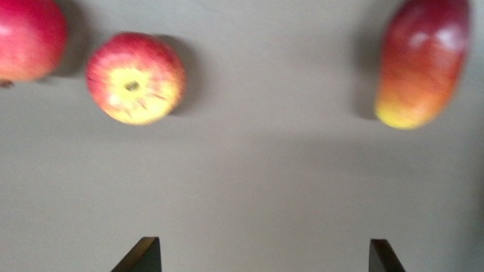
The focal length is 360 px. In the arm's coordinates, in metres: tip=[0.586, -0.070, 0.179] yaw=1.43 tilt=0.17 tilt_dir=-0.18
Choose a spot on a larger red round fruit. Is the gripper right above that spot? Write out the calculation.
Larger red round fruit: pixel (29, 24)
Going straight down, the gripper lands at: (277, 138)
Gap right in the image ≈ -0.178 m
Gap up in the image ≈ 0.111 m
Image right, in the arm's axes = (cos(yaw), sin(yaw)) = (cos(1.43), sin(1.43)) = (0.140, 0.990)
Image up, in the arm's axes = (-sin(yaw), cos(yaw)) = (-0.990, 0.140)
Move = gap right × image right + gap up × image up = -0.178 × (0.140, 0.990) + 0.111 × (-0.990, 0.140) = (-0.135, -0.161) m
Goal = tip + move = (0.586, -0.070) + (-0.135, -0.161) = (0.451, -0.231) m
Length of the move = √((-0.135)² + (-0.161)²) = 0.210 m
Lined up (within 0.02 m)? 0.210 ≥ 0.02, so no
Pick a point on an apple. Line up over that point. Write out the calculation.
Apple: pixel (136, 74)
Going straight down, the gripper lands at: (277, 138)
Gap right in the image ≈ -0.103 m
Gap up in the image ≈ 0.072 m
Image right, in the arm's axes = (cos(yaw), sin(yaw)) = (cos(1.43), sin(1.43)) = (0.140, 0.990)
Image up, in the arm's axes = (-sin(yaw), cos(yaw)) = (-0.990, 0.140)
Move = gap right × image right + gap up × image up = -0.103 × (0.140, 0.990) + 0.072 × (-0.990, 0.140) = (-0.086, -0.092) m
Goal = tip + move = (0.586, -0.070) + (-0.086, -0.092) = (0.500, -0.162) m
Length of the move = √((-0.086)² + (-0.092)²) = 0.126 m
Lined up before moving (within 0.02 m)? 0.126 ≥ 0.02, so no
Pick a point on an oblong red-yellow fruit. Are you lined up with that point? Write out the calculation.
Oblong red-yellow fruit: pixel (426, 41)
Going straight down, the gripper lands at: (277, 138)
Gap right in the image ≈ 0.116 m
Gap up in the image ≈ 0.092 m
Image right, in the arm's axes = (cos(yaw), sin(yaw)) = (cos(1.43), sin(1.43)) = (0.140, 0.990)
Image up, in the arm's axes = (-sin(yaw), cos(yaw)) = (-0.990, 0.140)
Move = gap right × image right + gap up × image up = 0.116 × (0.140, 0.990) + 0.092 × (-0.990, 0.140) = (-0.075, 0.128) m
Goal = tip + move = (0.586, -0.070) + (-0.075, 0.128) = (0.511, 0.058) m
Length of the move = √((-0.075)² + 0.128²) = 0.148 m
Lined up (within 0.02 m)? 0.148 ≥ 0.02, so no
